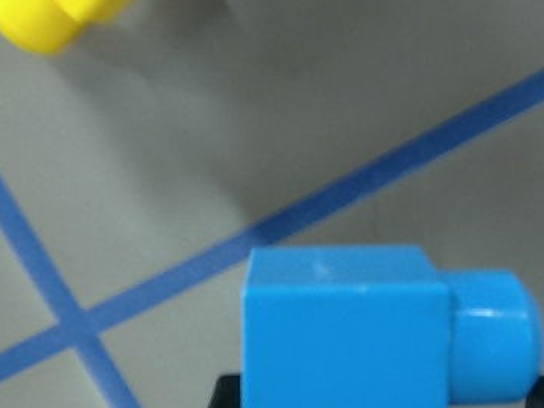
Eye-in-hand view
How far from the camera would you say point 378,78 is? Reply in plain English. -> The scene depth at point 378,78 is 26.2 cm.
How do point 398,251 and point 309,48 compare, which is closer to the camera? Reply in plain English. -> Of point 398,251 and point 309,48, the camera is closer to point 398,251.
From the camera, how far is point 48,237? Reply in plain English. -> The camera is separated from point 48,237 by 28.3 cm.
